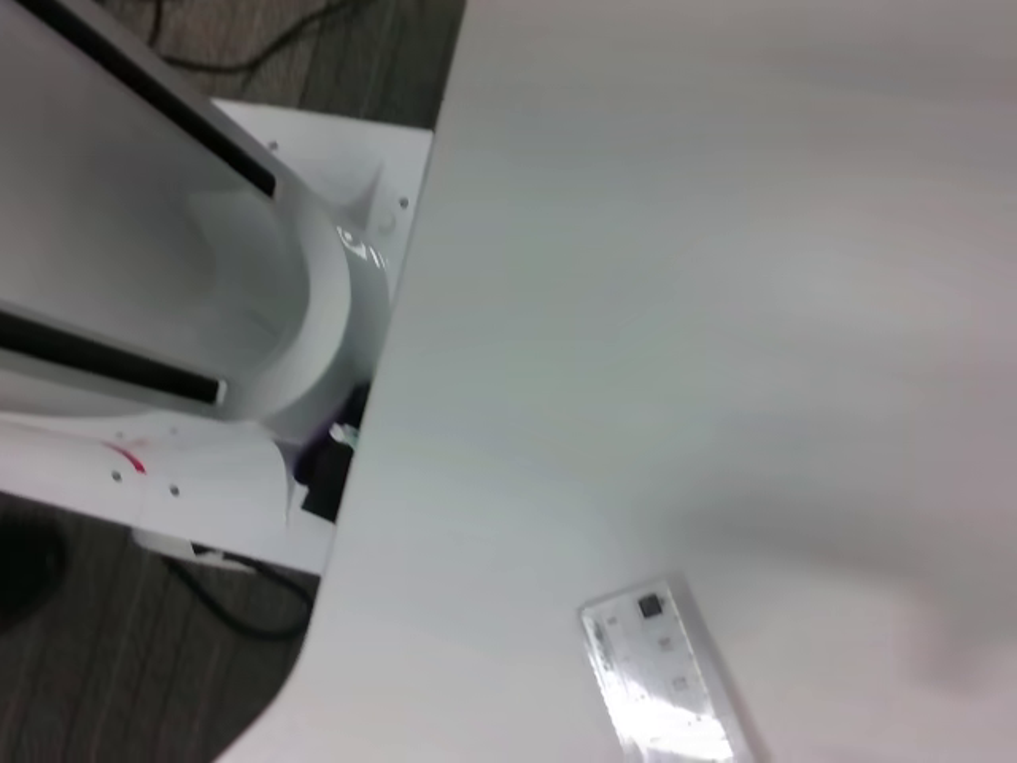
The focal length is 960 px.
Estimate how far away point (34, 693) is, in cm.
116.5
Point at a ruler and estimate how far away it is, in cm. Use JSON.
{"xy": [668, 670], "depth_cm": 24.6}
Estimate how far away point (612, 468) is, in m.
0.259
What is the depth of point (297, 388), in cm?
72.2
